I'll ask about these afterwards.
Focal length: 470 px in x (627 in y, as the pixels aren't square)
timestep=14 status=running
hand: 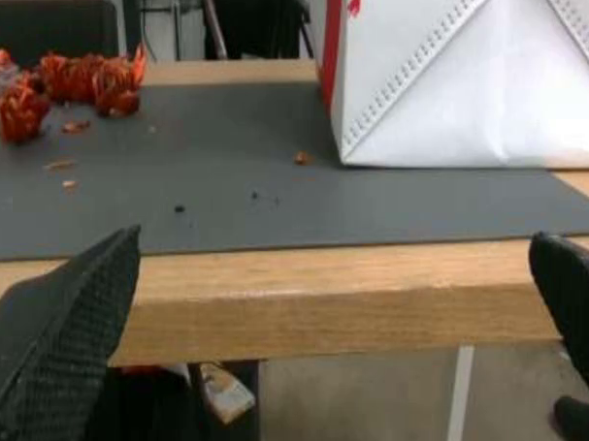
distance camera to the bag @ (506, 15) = 265 millimeters
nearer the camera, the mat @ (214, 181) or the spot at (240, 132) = the mat @ (214, 181)
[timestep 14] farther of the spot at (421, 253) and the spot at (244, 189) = the spot at (244, 189)
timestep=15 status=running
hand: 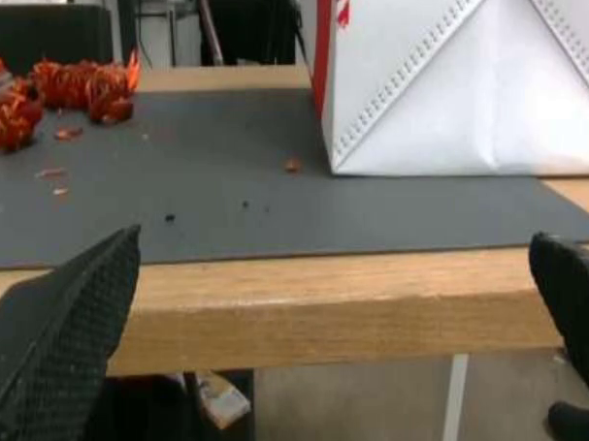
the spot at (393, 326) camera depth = 174 millimeters
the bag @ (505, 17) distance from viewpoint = 267 millimeters
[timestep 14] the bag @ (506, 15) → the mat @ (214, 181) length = 182 millimeters
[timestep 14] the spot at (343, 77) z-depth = 273 millimeters
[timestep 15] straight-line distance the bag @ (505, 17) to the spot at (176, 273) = 213 millimeters
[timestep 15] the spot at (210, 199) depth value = 259 millimeters
